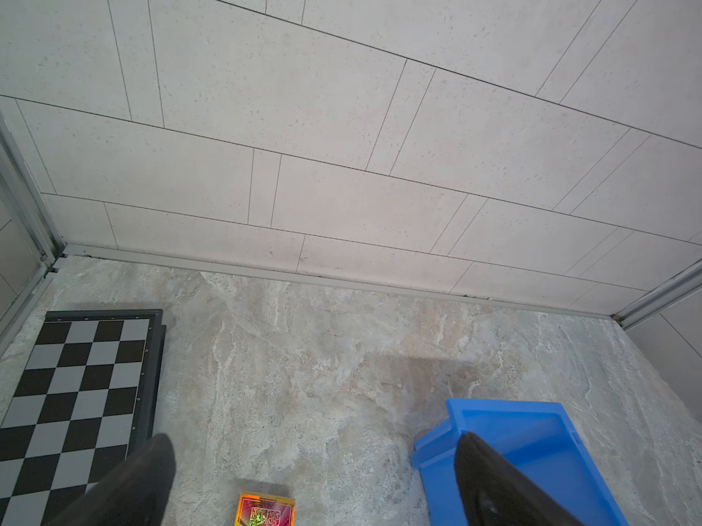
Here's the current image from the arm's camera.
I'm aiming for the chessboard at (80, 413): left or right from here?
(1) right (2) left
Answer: (2)
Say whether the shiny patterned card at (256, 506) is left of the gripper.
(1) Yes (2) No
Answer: (1)
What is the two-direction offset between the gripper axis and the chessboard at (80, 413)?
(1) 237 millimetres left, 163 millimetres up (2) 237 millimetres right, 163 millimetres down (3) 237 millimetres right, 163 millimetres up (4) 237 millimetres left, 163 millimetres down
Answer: (4)
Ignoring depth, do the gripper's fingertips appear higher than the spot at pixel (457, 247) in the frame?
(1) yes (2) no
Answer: (2)
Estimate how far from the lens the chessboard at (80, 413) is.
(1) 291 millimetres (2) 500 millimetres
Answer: (1)
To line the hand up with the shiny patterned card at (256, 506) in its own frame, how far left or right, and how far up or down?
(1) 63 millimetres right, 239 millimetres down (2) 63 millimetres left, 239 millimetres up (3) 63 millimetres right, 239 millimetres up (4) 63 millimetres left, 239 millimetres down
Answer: (4)
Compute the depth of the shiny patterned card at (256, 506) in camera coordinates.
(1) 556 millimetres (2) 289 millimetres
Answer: (2)
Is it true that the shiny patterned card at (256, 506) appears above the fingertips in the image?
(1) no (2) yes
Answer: (1)
